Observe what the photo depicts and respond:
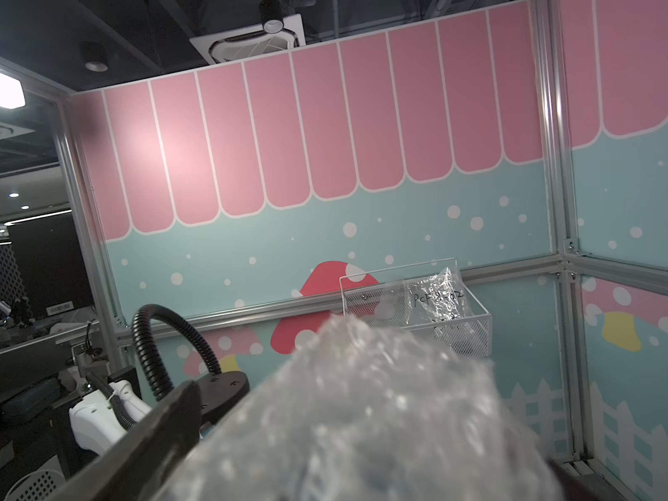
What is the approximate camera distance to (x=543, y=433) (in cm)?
69.0

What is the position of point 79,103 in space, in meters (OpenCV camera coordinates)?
(-0.548, -0.296, 0.577)

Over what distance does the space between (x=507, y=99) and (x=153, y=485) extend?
0.760 metres

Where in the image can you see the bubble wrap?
[365, 412]

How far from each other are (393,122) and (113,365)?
2.661 feet

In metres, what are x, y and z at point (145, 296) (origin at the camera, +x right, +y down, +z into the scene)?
(-0.438, 0.099, 0.638)

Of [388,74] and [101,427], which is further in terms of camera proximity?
[388,74]

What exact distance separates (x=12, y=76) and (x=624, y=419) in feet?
4.142

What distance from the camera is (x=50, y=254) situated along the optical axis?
0.671 meters

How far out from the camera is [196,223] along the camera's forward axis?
0.621 metres

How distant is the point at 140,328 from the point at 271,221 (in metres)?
0.461

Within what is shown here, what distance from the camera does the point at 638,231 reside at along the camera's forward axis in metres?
0.485

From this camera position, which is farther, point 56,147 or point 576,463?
point 576,463

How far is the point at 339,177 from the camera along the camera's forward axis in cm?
62.1

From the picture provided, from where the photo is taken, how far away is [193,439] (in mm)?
86

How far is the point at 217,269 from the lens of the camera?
63.8 centimetres

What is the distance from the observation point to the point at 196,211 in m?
0.618
